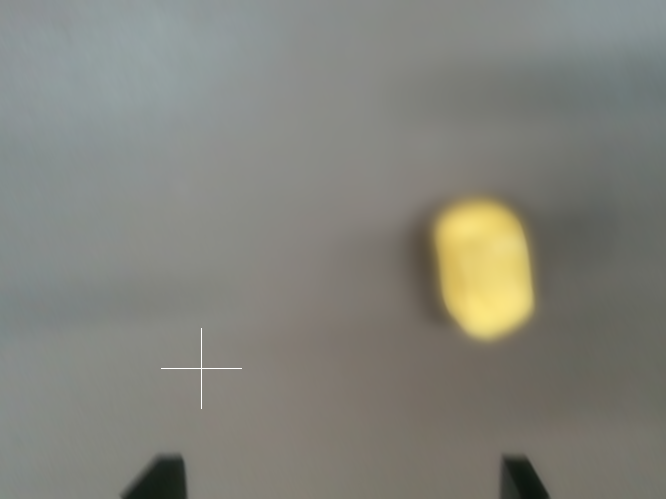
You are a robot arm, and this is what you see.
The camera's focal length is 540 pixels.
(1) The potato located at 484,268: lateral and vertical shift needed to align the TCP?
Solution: right: 7.2 cm and up: 6.2 cm
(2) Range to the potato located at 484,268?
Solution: 30.8 cm
